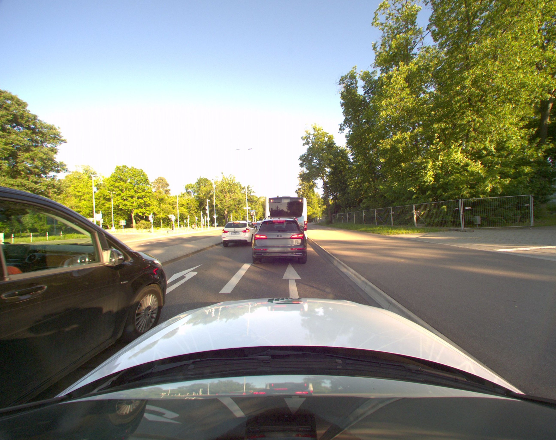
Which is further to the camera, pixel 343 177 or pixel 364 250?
pixel 343 177

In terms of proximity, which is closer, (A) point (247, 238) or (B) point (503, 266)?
(B) point (503, 266)

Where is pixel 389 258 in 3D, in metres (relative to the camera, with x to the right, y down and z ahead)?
(3.46, 1.24, 6.68)

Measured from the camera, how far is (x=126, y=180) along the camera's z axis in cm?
6690

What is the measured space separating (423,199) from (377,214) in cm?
953

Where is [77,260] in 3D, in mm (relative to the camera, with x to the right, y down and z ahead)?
(-2090, 426, 2130)

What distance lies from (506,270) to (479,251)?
2.62 metres

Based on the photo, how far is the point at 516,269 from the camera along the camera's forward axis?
15.2 feet

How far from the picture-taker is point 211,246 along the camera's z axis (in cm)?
1229

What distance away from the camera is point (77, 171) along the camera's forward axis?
68820mm

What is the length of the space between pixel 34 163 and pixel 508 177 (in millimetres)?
46605

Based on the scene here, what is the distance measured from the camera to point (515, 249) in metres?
6.63

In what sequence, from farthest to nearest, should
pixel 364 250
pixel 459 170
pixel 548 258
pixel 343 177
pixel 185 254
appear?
pixel 343 177 > pixel 459 170 > pixel 185 254 > pixel 364 250 > pixel 548 258

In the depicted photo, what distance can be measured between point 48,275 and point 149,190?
8109cm

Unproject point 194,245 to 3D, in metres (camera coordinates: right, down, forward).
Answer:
(-5.06, 1.54, 12.07)

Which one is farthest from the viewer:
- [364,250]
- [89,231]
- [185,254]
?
[185,254]

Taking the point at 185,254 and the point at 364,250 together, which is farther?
the point at 185,254

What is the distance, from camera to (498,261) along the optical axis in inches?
212

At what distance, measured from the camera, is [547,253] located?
19.2 feet

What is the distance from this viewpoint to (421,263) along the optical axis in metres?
5.72

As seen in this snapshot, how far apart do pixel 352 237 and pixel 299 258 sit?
24.3ft

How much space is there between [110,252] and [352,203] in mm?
37857

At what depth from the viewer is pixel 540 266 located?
4.69 metres
